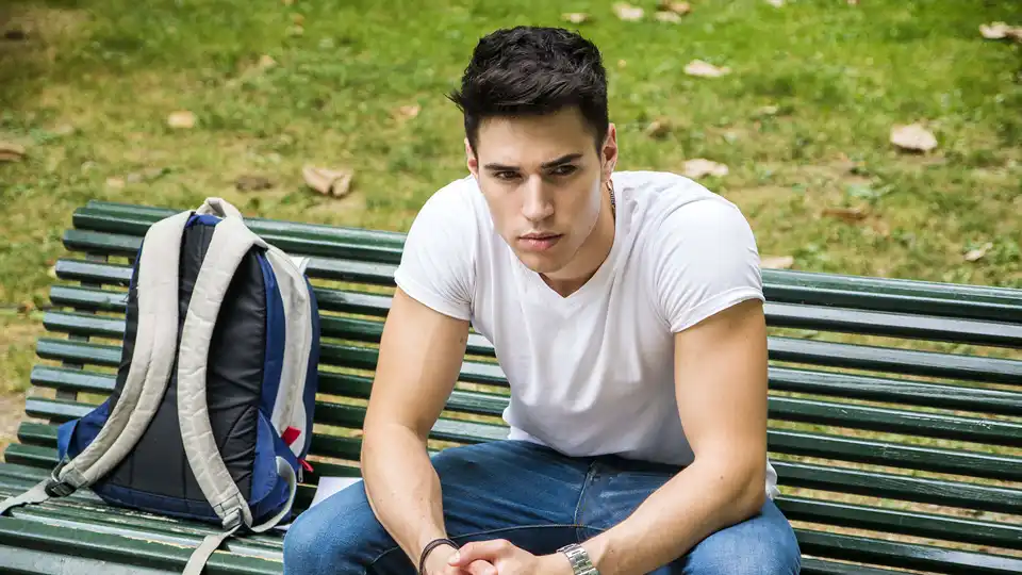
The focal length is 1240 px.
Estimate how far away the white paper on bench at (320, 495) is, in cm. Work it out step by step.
Edges: (275, 529), (352, 477)
Actual size ≈ 24.6 cm
Apparent size = √((352 − 275)² + (529 − 477)²) = 93 px
Distance = focal length × actual size / apparent size = 1240 × 24.6 / 93 = 328.0 cm
